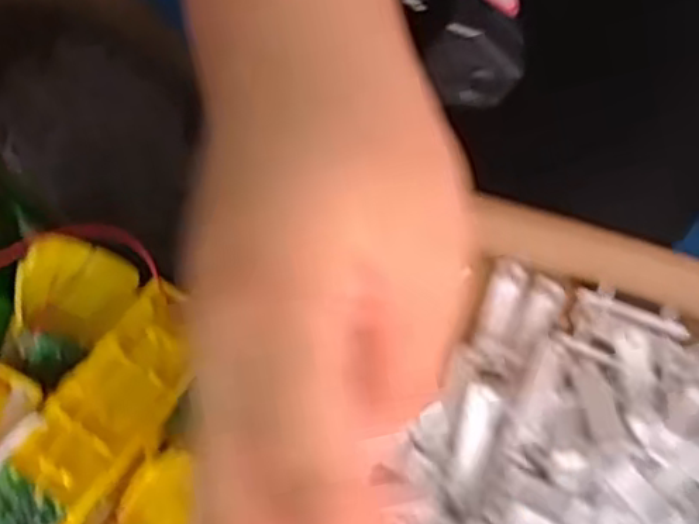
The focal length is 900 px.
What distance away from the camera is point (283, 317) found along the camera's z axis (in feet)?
0.537

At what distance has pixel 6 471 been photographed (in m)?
0.362

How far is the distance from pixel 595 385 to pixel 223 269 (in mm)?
173

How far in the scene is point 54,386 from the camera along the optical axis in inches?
15.26

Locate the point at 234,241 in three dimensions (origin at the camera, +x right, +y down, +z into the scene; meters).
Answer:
(-0.022, -0.004, 0.170)

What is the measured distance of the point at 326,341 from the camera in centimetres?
16.4

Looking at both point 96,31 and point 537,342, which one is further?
point 96,31

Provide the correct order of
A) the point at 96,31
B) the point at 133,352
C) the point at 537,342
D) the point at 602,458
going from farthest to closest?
1. the point at 96,31
2. the point at 133,352
3. the point at 537,342
4. the point at 602,458

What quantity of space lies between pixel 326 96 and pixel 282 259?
0.033m

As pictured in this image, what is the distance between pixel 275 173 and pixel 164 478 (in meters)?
0.218

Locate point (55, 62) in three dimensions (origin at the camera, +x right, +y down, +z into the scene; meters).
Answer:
(-0.216, -0.145, 0.667)

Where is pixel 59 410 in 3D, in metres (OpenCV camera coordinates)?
(-0.122, 0.063, 0.373)

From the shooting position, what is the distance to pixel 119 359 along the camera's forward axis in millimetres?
387

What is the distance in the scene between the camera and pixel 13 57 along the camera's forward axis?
662 mm

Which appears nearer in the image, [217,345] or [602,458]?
[217,345]

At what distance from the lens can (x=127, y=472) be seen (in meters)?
0.367

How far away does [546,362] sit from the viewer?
12.04 inches

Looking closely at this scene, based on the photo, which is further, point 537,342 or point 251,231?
point 537,342

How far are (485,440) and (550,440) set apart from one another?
2.2 cm

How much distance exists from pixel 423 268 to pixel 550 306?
0.453 feet

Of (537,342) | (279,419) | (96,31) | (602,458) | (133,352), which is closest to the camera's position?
(279,419)

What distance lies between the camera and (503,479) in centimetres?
29.1
